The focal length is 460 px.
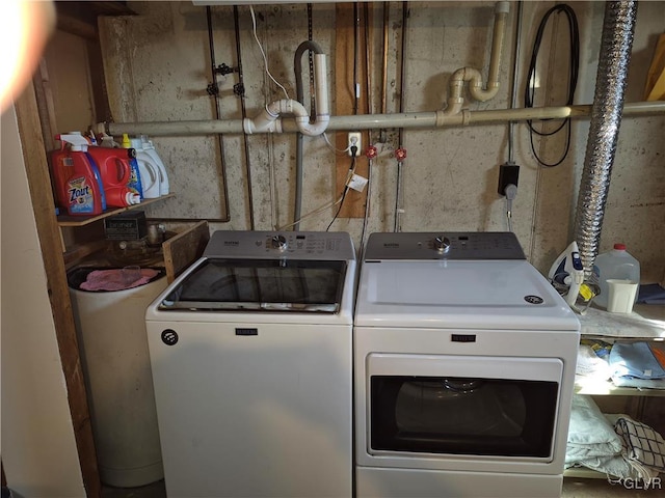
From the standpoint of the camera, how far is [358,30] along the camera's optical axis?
193 centimetres

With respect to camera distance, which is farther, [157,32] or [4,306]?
[157,32]

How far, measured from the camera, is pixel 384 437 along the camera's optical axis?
151 cm

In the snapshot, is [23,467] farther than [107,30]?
No

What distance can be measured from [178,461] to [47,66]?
1.60 metres

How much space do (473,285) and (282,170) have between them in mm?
1031

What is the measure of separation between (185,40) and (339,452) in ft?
5.91

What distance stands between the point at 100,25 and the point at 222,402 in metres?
1.71

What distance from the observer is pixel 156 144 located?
2.14 m

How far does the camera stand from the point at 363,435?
1.50 meters

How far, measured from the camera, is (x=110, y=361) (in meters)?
1.72

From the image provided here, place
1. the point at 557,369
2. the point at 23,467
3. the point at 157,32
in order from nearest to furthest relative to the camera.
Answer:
the point at 557,369
the point at 23,467
the point at 157,32

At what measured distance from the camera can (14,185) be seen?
1354mm

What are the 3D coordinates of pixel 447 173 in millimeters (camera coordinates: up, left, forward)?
(341, -520, 2062)

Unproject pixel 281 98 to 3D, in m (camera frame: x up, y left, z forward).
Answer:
(0.67, 0.23, 2.03)

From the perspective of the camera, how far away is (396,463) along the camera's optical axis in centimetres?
152

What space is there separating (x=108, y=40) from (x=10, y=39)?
0.62 metres

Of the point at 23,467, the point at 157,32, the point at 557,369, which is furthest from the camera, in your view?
the point at 157,32

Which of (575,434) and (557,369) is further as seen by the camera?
(575,434)

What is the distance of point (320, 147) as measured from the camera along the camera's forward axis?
6.80 feet

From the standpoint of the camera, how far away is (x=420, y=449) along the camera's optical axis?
4.96 feet

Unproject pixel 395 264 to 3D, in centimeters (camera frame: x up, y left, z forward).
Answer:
(-6, -25, 180)

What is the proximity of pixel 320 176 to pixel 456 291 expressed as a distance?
887 millimetres
